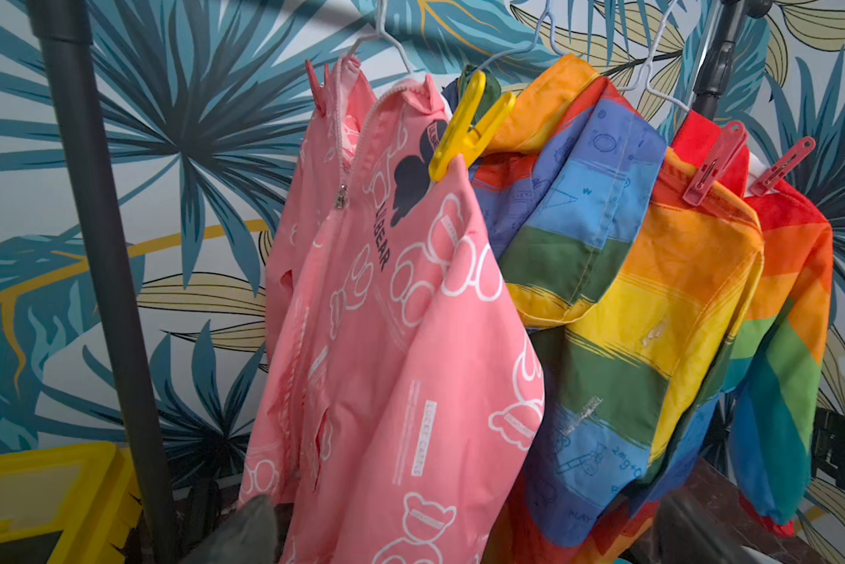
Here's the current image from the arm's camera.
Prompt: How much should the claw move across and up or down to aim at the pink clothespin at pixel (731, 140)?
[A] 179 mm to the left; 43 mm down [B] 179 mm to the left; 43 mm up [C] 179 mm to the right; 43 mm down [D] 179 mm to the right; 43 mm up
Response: D

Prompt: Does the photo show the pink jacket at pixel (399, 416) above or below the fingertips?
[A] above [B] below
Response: A

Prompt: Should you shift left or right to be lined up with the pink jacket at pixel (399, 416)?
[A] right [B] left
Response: B

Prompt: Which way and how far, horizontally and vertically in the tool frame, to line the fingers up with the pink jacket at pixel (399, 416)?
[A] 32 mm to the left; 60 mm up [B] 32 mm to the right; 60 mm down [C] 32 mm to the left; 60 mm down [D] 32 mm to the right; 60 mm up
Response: C

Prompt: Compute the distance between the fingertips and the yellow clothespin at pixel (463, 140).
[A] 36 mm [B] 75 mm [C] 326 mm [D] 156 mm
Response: D

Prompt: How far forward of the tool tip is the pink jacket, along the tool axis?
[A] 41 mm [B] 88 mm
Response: B

